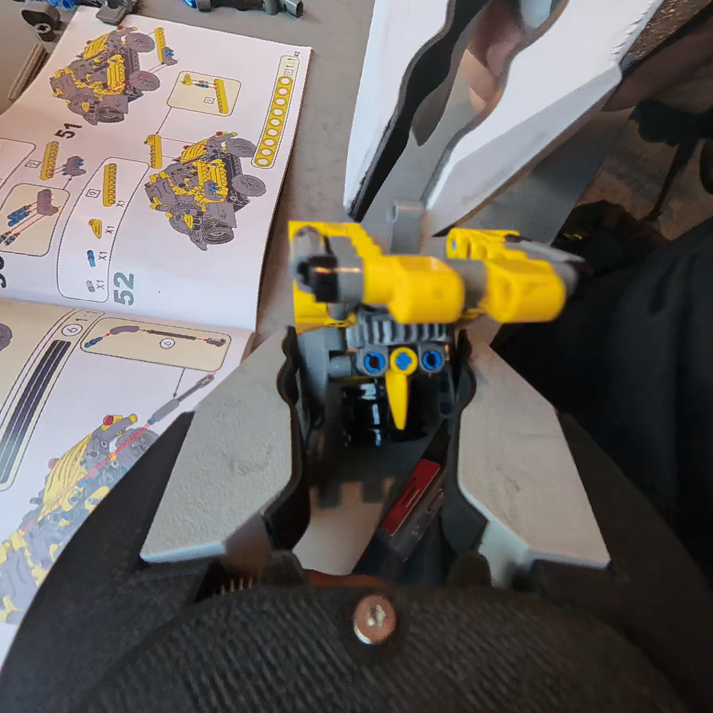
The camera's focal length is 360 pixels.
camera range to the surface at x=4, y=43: 0.203 m
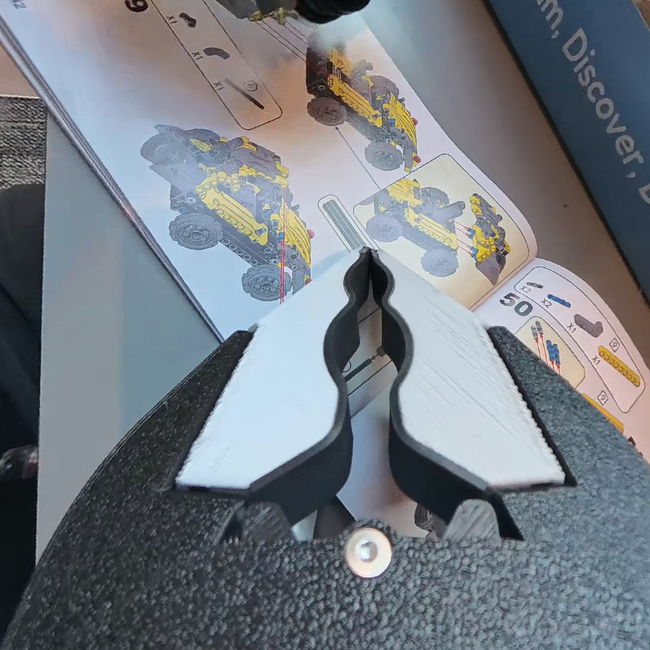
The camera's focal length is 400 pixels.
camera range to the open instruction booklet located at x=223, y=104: 0.153 m
